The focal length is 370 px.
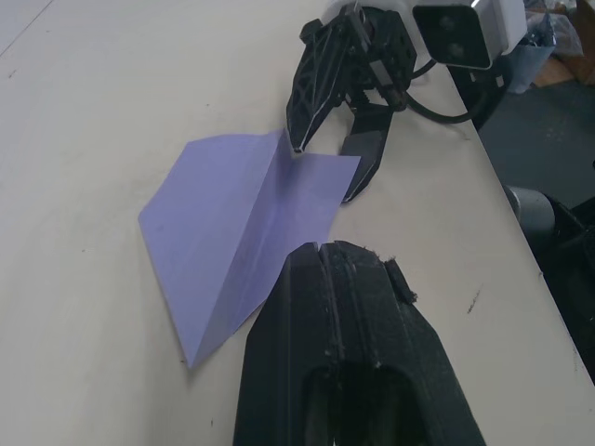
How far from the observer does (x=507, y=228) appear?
0.220 meters

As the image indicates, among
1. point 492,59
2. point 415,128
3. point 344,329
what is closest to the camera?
point 344,329

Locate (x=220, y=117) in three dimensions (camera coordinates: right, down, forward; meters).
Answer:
(-0.057, -0.077, 0.269)

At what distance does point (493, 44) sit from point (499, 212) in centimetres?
9.9

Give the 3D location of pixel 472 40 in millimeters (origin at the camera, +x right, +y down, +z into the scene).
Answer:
(86, -90, 178)

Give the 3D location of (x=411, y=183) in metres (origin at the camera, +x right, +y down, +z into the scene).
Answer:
(0.073, -0.025, 0.237)

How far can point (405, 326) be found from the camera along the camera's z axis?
63 mm

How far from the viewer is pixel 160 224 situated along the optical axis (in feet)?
0.681

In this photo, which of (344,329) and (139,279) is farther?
(139,279)

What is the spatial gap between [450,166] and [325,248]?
0.197 meters

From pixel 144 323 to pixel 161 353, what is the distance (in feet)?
0.061

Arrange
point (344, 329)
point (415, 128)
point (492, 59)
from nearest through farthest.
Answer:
1. point (344, 329)
2. point (492, 59)
3. point (415, 128)

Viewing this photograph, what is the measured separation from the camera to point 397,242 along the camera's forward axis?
0.209m

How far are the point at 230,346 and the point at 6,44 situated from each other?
384 mm

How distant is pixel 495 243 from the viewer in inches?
8.38

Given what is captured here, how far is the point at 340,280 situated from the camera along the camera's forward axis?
2.73 inches

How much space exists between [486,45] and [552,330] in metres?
0.145

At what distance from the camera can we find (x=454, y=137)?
0.857 ft

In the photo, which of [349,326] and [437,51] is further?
[437,51]

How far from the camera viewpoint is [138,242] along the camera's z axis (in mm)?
207

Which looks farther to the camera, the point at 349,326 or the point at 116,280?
the point at 116,280

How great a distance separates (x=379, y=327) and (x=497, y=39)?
0.587 ft

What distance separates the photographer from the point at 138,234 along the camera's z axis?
210 mm
